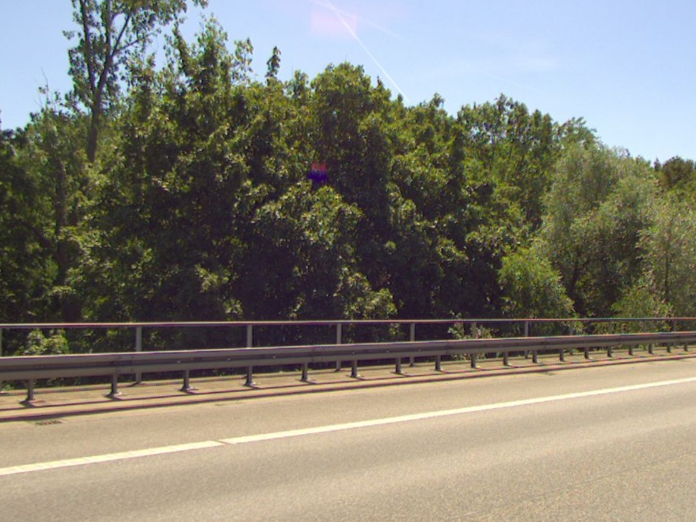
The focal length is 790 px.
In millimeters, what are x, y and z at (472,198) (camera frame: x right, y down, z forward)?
(4545, -2180, 29424)

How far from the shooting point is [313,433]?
30.1 feet

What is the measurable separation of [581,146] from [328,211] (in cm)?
2742

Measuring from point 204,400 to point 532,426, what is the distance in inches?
192

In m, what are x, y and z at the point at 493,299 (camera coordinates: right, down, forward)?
(5.83, 1.49, 32.04)

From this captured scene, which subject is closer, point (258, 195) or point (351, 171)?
point (258, 195)

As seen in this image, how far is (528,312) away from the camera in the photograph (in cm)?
2602

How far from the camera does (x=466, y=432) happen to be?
365 inches

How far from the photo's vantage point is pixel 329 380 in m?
14.3

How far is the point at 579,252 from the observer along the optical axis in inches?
1862

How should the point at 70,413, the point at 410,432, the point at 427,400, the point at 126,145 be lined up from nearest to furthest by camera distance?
the point at 410,432, the point at 70,413, the point at 427,400, the point at 126,145

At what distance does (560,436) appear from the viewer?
915 cm

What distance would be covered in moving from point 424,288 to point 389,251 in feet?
5.59

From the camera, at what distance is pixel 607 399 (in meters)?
12.9

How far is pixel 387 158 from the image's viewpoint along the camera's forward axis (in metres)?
25.3

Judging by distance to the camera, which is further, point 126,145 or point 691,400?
point 126,145

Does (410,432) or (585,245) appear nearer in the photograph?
(410,432)

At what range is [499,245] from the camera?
27.2 meters

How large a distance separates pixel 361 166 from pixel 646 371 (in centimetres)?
1025

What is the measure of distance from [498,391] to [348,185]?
37.8 ft

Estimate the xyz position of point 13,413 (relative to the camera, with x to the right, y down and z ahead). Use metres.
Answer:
(-4.33, 1.89, 9.81)

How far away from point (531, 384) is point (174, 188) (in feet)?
38.5

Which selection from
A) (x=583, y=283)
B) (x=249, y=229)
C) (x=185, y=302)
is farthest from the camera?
(x=583, y=283)
